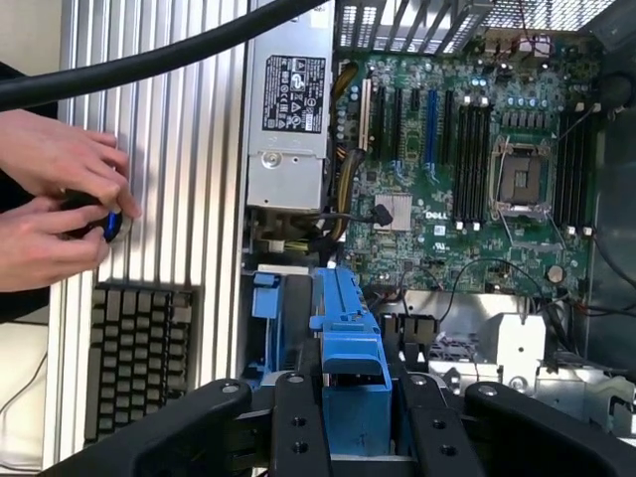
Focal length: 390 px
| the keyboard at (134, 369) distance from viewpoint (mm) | 476 |
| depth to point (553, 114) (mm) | 477 |
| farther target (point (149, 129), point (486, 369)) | point (149, 129) |
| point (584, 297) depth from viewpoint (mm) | 482 |
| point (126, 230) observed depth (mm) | 506 |
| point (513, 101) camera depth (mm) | 469 |
